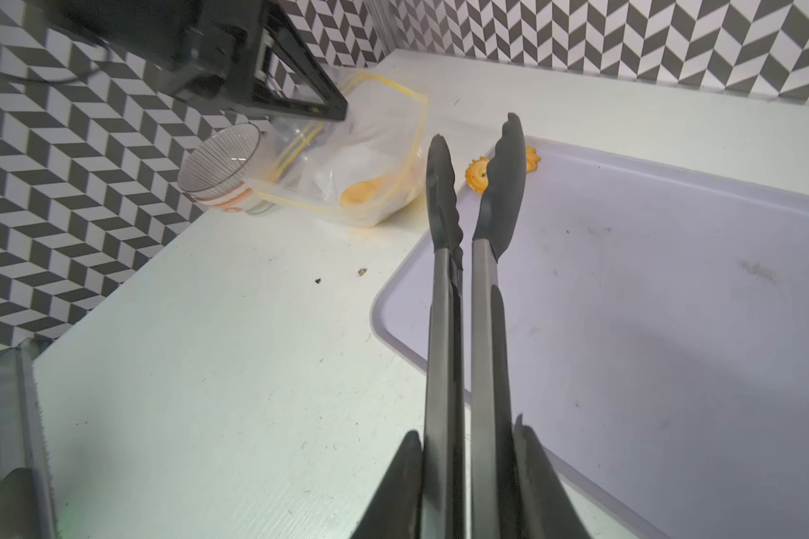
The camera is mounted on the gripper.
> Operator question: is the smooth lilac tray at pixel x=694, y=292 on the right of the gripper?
yes
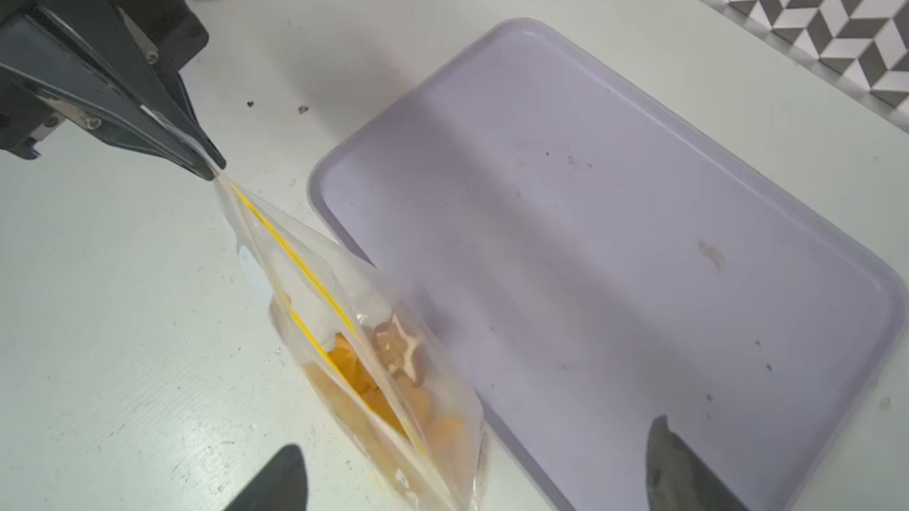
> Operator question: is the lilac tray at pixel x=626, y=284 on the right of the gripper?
yes
